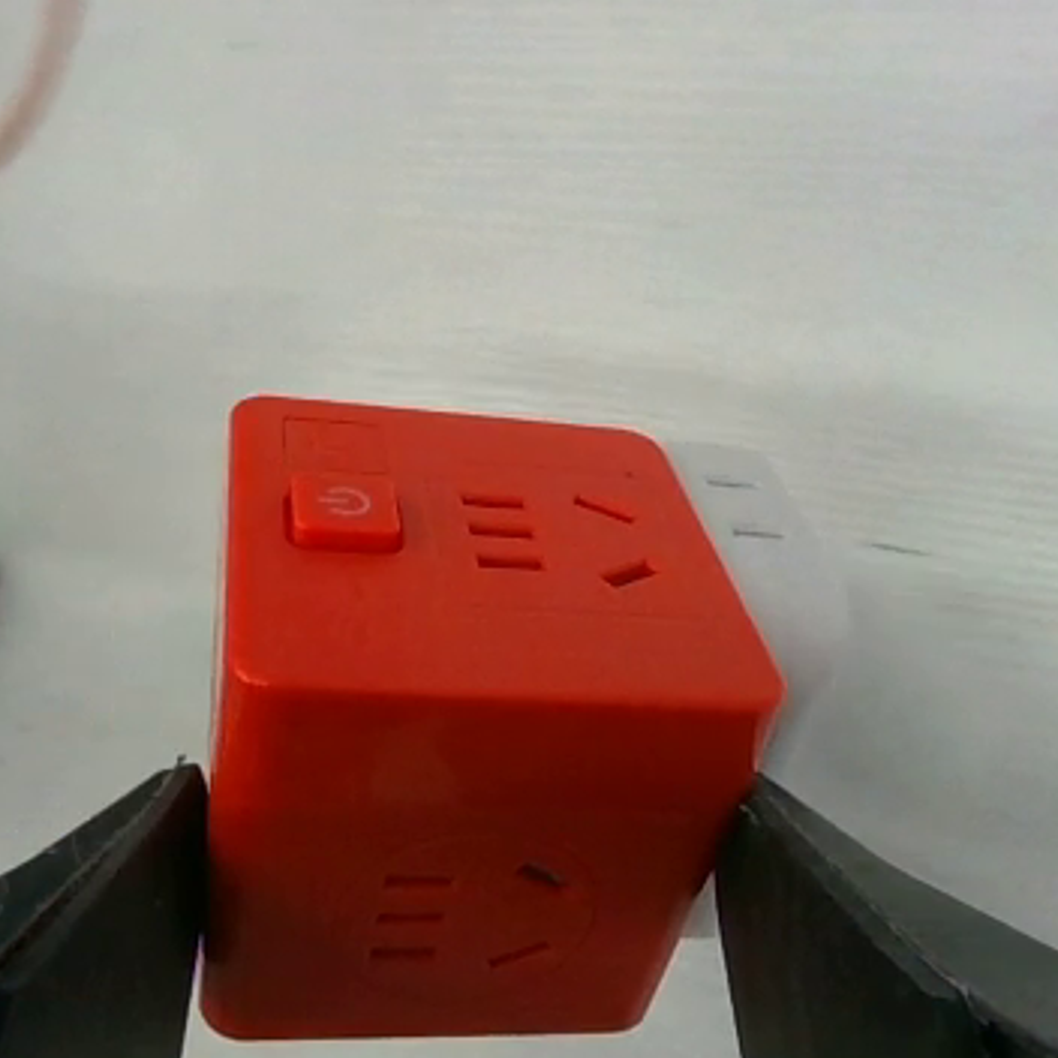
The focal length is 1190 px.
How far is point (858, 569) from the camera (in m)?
0.23
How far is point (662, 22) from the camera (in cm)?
25.6
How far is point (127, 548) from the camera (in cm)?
32.1
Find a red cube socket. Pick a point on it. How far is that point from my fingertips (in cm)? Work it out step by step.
Where the fingertips would meet: pixel (463, 801), depth ≈ 14.9 cm
Red cube socket: pixel (500, 686), depth ≈ 11.5 cm
Ahead = object depth − fingertip depth = 11.5 − 14.9 = -3.4 cm
Right of the fingertips ≈ 0.4 cm
Down from the fingertips ≈ -1.5 cm
Straight-line distance = √(ahead² + right² + down²) = √((-3.4)² + 0.4² + (-1.5)²) = 3.7 cm
